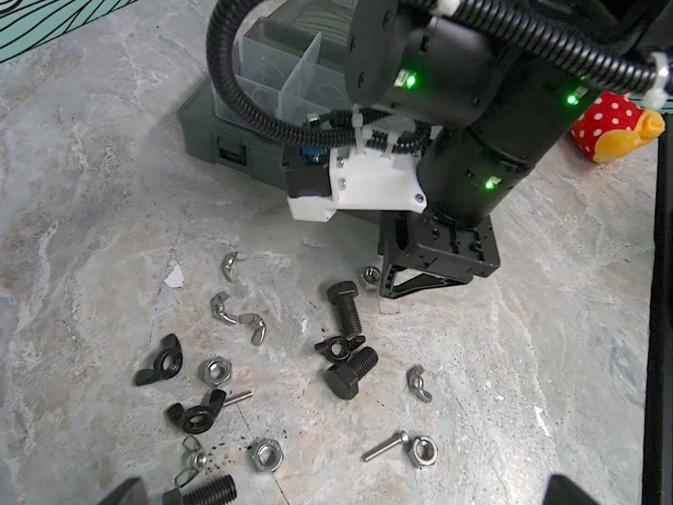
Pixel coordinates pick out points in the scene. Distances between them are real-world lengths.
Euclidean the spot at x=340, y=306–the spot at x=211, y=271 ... 0.112 m
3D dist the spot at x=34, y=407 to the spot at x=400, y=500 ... 0.249 m
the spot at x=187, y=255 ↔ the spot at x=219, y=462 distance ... 0.160 m
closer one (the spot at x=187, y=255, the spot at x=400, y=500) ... The spot at x=400, y=500
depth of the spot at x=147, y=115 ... 0.441 m
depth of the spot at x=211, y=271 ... 0.350 m
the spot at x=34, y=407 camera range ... 0.274 m
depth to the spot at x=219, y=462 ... 0.273 m
